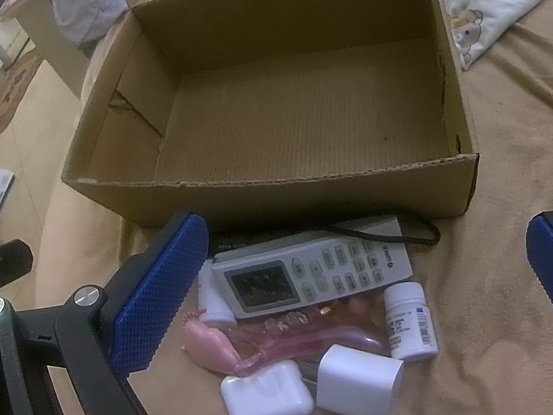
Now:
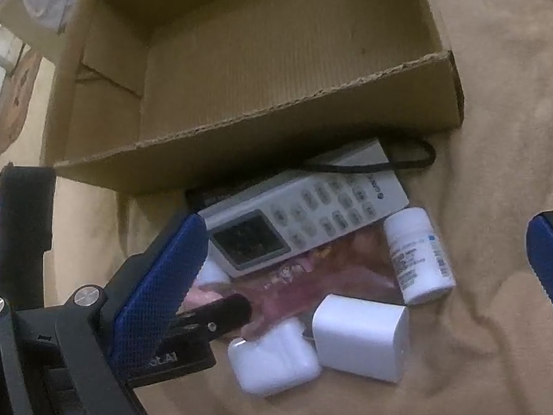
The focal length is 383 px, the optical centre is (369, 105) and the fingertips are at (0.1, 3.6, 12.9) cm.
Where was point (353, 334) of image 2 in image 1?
[355, 379]
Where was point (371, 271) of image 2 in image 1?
[363, 332]
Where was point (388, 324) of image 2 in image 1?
[389, 373]
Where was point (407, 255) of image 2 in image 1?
[396, 323]
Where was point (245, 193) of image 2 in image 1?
[268, 244]
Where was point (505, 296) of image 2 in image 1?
[490, 359]
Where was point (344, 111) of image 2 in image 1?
[371, 190]
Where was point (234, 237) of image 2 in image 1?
[251, 281]
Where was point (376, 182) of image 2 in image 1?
[388, 252]
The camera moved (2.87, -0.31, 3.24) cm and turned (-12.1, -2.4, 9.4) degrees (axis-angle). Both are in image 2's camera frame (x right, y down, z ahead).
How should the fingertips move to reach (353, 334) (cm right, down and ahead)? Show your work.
In image 1: (355, 379)
Lens distortion: too large to triangulate
Depth ≈ 15.6 cm
Right of the camera ≈ -0.8 cm
Down from the camera ≈ 10.7 cm
From the fingertips = (right, down, depth) - fingertips = (-0.8, 10.7, 15.6) - (0.1, 3.6, 12.9) = (-0.9, 7.1, 2.7) cm
Would closing now pinch that exact spot? no
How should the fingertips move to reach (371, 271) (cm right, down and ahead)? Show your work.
In image 1: (363, 332)
Lens distortion: too large to triangulate
Depth ≈ 19.7 cm
Right of the camera ≈ 0.1 cm
Down from the camera ≈ 9.2 cm
From the fingertips = (right, down, depth) - fingertips = (0.1, 9.2, 19.7) - (0.1, 3.6, 12.9) = (0.0, 5.6, 6.8) cm
Would closing now pinch that exact spot? no
